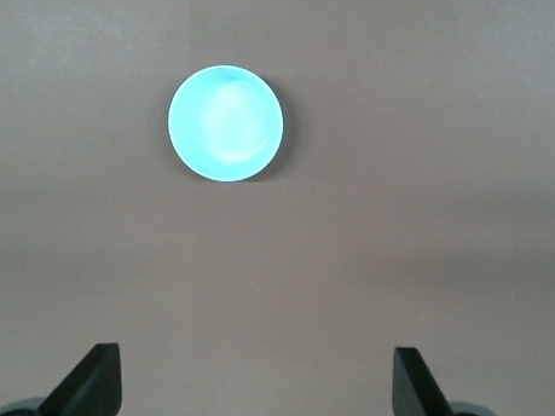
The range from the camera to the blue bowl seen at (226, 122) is 52.5 cm.
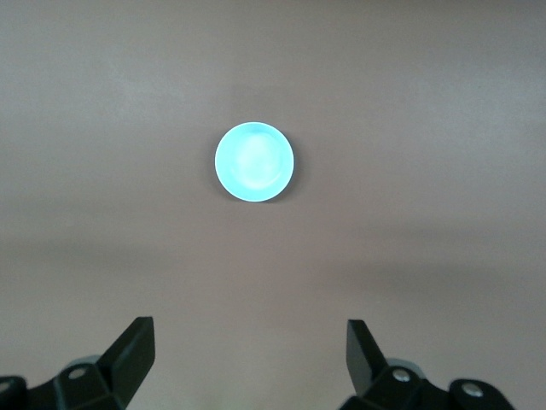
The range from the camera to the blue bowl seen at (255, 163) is 54.1 cm.
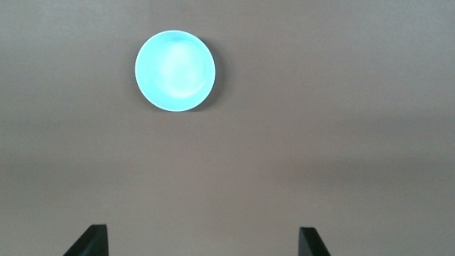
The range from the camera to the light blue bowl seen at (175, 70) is 52.5 cm.
